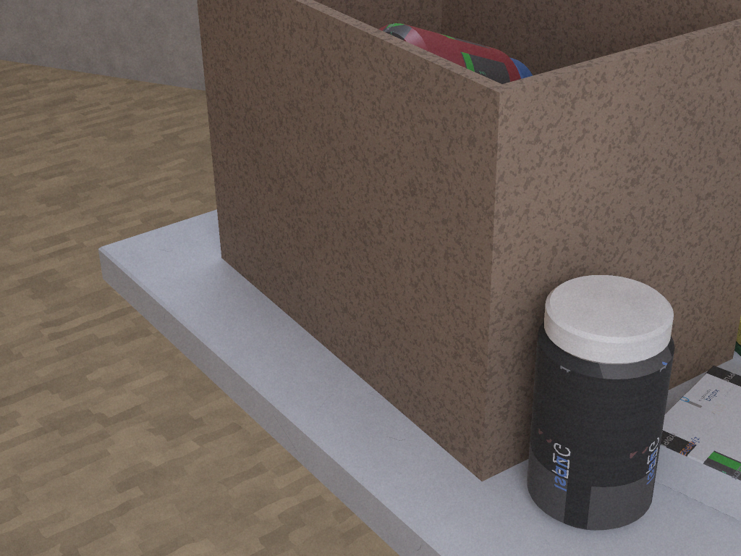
1. does the camera sit more than 90 cm from the jar near x=599, y=401
(A) No (B) Yes
(A) No
2. does the camera sit more than 40 cm from the point at x=255, y=262
(A) No (B) Yes
(B) Yes
3. does the camera sit more than 100 cm from the point at x=297, y=382
(A) No (B) Yes
(A) No
4. does the camera sit more than 120 cm from the point at x=729, y=378
(A) Yes (B) No
(B) No
5. does the camera sit more than 52 cm from the point at x=687, y=379
(A) Yes (B) No
(A) Yes
